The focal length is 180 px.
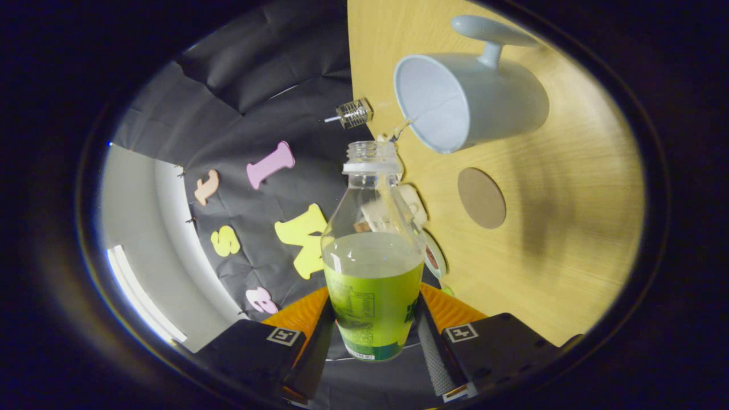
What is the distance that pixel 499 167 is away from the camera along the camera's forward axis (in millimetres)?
171

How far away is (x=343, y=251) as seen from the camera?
0.089 metres

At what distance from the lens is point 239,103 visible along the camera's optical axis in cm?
62.5

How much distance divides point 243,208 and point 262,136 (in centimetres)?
45.7

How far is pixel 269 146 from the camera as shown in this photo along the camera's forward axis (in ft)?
2.523

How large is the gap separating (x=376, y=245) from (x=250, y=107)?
114.8cm

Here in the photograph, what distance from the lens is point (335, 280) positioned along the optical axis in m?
0.091

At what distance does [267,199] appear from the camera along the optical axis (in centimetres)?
82.1

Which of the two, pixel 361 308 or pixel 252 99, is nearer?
pixel 361 308

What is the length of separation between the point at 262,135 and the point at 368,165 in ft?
3.147

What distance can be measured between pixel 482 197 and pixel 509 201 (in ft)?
0.190

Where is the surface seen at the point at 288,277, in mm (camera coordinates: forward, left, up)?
(891, 457, -440)

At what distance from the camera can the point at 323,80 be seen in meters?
0.693

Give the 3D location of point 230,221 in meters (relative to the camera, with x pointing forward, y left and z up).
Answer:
(0.847, 0.817, -0.088)

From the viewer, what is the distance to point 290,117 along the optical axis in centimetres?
73.8

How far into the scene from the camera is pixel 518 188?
150 mm

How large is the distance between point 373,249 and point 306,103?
3.084ft

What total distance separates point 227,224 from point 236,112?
765mm

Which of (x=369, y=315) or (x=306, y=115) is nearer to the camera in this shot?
(x=369, y=315)

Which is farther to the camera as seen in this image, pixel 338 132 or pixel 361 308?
pixel 338 132

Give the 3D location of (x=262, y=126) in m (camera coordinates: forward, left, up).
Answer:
(0.747, 0.562, 0.494)
